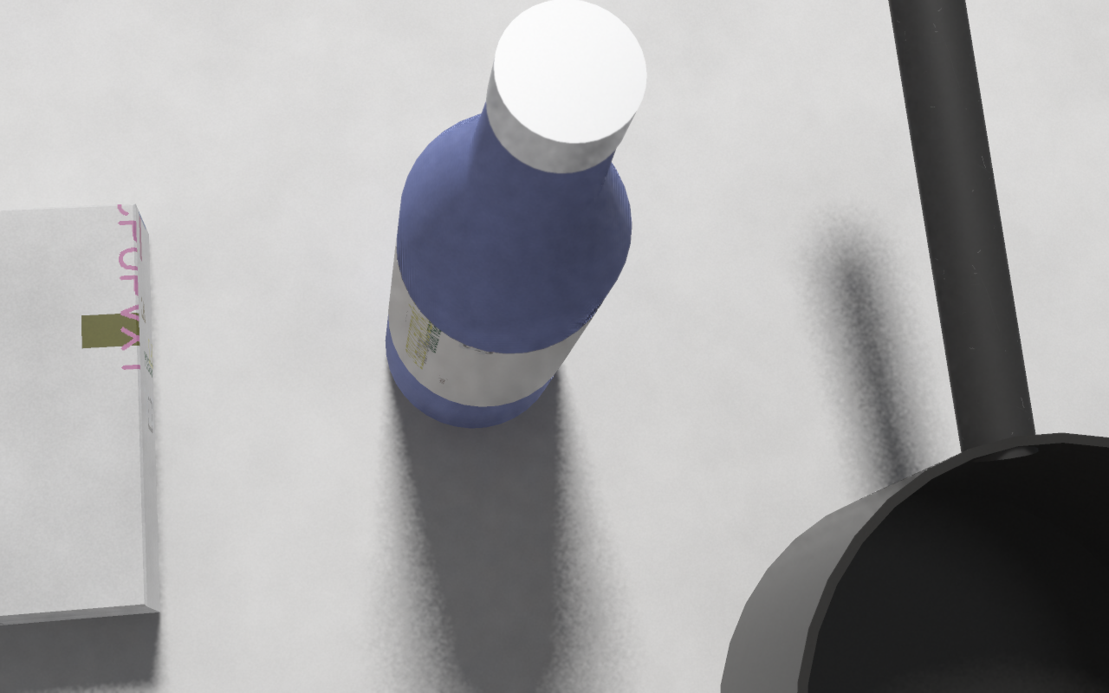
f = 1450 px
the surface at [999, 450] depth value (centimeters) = 42.1
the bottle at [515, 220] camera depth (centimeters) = 32.5
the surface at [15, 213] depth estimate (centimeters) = 45.9
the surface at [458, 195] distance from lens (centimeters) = 33.7
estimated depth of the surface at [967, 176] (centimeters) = 42.5
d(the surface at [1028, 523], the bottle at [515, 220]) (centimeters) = 27.4
